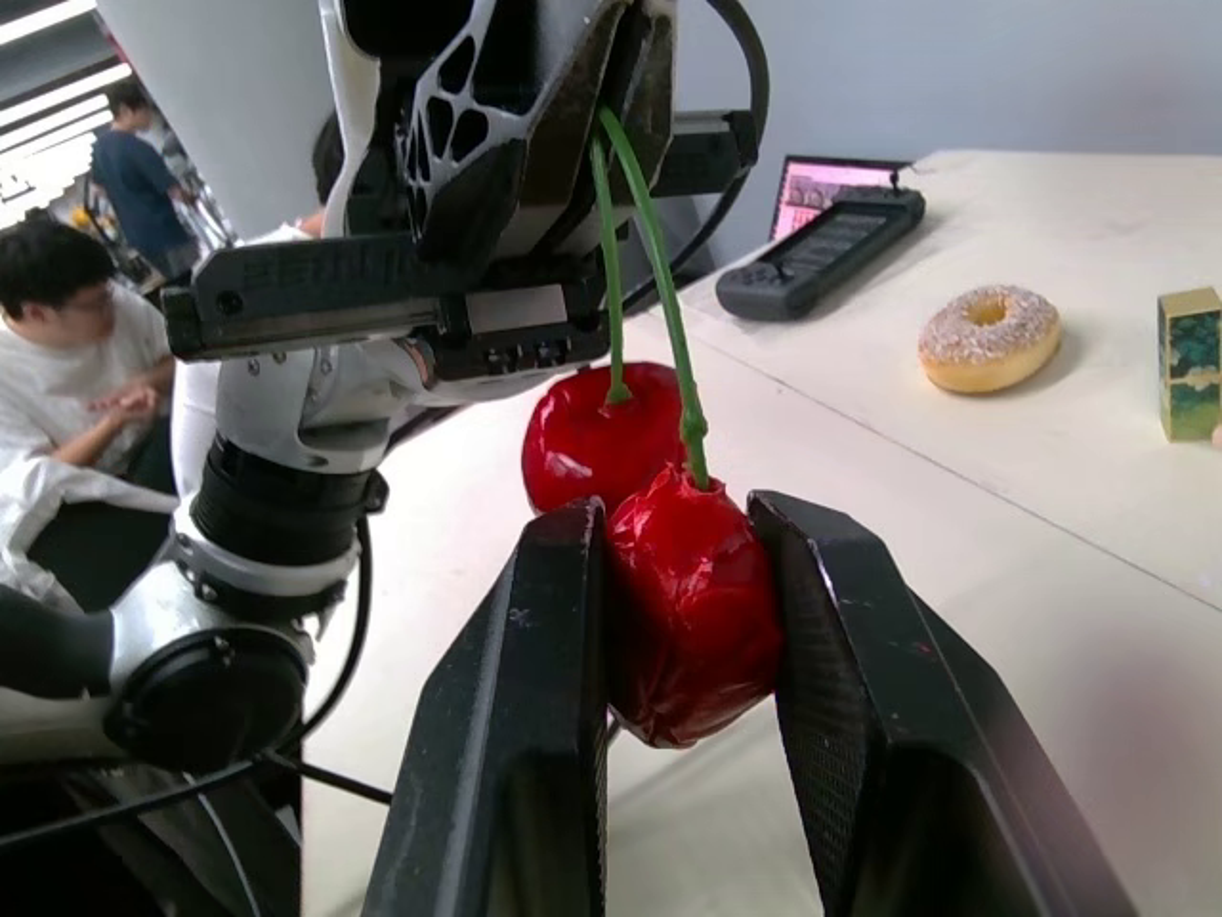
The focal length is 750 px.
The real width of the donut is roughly 8.0 centimeters.
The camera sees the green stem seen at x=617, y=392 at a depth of 11.5 centimeters.
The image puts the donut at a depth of 43.4 centimeters.
